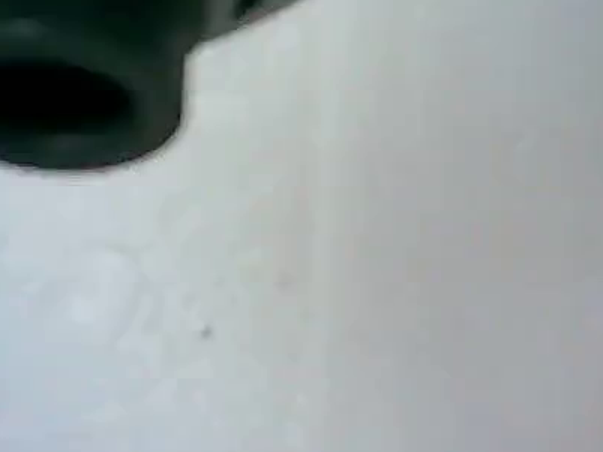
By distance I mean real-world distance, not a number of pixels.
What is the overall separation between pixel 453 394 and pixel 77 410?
0.144 metres

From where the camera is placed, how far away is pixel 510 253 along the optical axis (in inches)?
10.80

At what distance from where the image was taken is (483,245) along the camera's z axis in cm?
27.5

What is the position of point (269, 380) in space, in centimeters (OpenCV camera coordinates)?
(-1.2, 6.0, 26.3)

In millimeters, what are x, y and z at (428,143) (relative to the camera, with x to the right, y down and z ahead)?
(53, -35, 286)

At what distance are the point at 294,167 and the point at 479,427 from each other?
0.412ft

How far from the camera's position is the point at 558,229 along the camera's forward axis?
276 millimetres

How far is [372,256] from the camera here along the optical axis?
275 mm

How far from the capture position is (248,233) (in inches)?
10.93

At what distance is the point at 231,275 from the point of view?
0.273m

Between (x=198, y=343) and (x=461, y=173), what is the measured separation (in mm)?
127

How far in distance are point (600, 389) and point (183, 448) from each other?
160mm

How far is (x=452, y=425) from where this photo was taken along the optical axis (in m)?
0.258

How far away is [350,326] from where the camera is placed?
0.268 metres

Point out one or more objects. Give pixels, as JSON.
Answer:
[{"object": "black sleeve", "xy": [44, 77]}]
